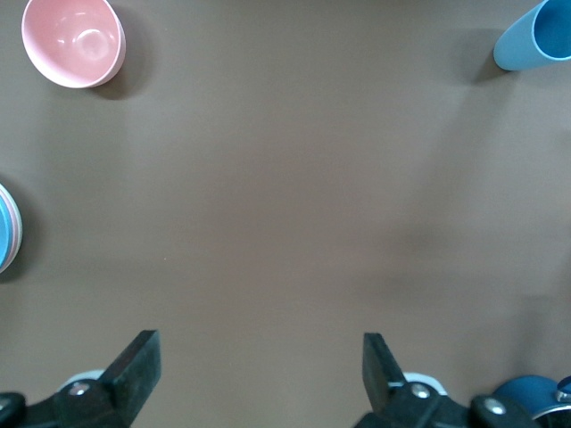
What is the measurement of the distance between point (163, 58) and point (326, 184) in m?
0.312

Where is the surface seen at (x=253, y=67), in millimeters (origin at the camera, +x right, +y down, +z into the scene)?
(-51, -223, 517)

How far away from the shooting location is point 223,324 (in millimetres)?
590

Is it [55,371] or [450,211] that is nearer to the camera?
[450,211]

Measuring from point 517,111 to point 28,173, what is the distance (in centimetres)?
77.5

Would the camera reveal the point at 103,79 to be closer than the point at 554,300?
Yes

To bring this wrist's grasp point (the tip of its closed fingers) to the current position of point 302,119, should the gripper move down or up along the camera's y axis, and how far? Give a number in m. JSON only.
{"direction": "up", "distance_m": 0.206}

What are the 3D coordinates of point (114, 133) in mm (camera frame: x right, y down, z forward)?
(-272, -129, 539)

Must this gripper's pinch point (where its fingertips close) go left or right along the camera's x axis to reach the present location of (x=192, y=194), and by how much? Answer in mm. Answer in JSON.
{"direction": "left", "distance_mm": 142}

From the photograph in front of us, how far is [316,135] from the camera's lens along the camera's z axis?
20.94 inches

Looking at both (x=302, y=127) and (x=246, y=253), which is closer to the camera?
(x=302, y=127)

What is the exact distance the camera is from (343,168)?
0.540m

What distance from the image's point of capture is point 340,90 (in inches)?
20.49

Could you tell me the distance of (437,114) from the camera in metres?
0.523

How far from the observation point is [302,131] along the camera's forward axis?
532mm

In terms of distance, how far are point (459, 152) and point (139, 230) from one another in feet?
1.722

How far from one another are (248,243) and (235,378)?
0.249 metres

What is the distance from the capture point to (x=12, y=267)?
0.582m

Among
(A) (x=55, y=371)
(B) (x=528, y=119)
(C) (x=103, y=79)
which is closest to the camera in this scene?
(C) (x=103, y=79)

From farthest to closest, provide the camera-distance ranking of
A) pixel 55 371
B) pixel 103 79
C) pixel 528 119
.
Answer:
pixel 55 371, pixel 528 119, pixel 103 79

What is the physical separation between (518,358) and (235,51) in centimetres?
68.9

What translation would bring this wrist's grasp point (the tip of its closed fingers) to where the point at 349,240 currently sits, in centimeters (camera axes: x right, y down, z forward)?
(11.0, -2.0, 39.5)

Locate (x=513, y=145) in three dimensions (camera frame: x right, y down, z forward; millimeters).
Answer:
(348, -108, 528)

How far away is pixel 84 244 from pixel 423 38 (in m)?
0.626

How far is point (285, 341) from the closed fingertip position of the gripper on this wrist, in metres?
0.457

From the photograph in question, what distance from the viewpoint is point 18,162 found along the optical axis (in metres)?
0.551

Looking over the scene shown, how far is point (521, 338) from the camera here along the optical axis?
1.905ft
